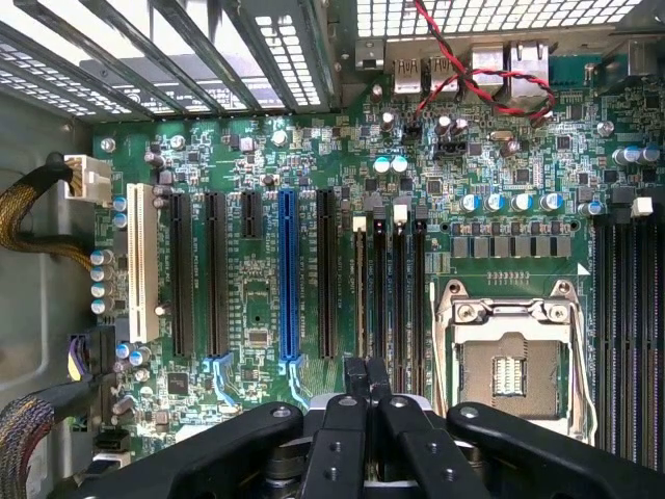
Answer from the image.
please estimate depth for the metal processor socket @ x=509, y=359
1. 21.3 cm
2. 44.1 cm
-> 1. 21.3 cm
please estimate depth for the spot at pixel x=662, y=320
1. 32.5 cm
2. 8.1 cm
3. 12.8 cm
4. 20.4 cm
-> 4. 20.4 cm
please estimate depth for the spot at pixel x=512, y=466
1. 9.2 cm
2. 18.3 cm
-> 1. 9.2 cm
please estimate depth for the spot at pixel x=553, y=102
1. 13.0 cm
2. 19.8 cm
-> 2. 19.8 cm
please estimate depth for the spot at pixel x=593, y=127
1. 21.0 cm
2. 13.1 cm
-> 1. 21.0 cm
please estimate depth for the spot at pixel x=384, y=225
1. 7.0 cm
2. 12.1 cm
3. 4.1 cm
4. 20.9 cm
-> 4. 20.9 cm
